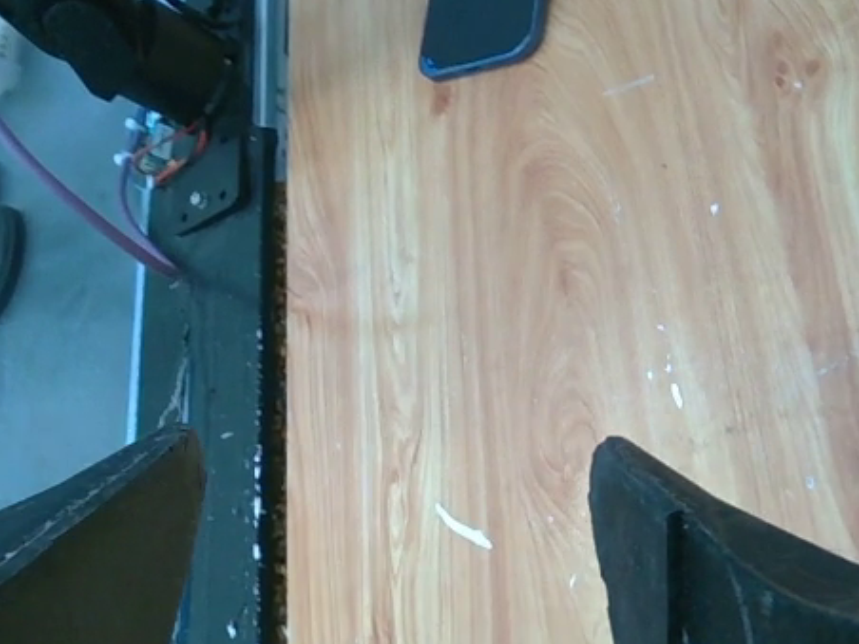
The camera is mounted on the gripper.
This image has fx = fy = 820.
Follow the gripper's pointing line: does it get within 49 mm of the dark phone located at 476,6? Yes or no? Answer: No.
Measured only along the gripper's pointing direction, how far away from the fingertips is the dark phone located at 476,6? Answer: The dark phone located at 476,6 is 29.8 cm ahead.
